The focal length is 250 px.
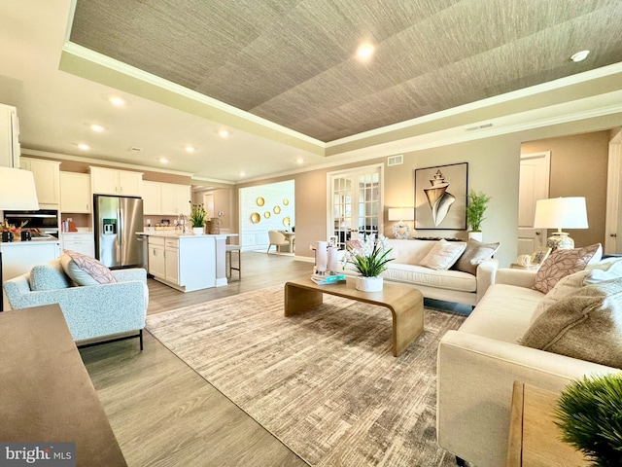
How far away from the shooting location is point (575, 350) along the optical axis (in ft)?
2.93

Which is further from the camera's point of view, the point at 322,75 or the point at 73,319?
the point at 322,75

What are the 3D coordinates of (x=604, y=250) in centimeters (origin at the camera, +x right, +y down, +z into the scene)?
(459, 27, 397)

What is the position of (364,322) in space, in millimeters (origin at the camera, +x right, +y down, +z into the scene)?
(572, 943, 2689)

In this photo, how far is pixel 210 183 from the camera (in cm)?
858

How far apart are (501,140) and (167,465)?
17.6 feet

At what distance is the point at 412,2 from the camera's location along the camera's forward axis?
6.82 ft

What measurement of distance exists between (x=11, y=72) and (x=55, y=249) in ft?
6.05

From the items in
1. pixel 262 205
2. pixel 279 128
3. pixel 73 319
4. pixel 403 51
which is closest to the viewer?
pixel 73 319

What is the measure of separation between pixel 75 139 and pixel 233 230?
5.28 m

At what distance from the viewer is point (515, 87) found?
339 cm

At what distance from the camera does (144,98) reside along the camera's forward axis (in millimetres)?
2998

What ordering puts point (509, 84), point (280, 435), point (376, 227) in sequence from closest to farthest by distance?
point (280, 435) < point (509, 84) < point (376, 227)

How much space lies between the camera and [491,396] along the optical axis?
0.95 m

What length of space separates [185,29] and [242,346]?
2878 mm

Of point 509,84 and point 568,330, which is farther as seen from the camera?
point 509,84

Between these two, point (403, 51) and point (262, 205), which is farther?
point (262, 205)

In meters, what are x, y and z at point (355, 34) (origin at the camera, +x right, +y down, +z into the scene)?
(0.42, -1.88, 2.40)

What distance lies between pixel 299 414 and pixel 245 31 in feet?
10.1

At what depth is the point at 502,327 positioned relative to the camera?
4.90 feet

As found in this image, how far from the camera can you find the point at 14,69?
2445 millimetres

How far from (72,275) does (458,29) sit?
3875mm

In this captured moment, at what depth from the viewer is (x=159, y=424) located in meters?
1.36
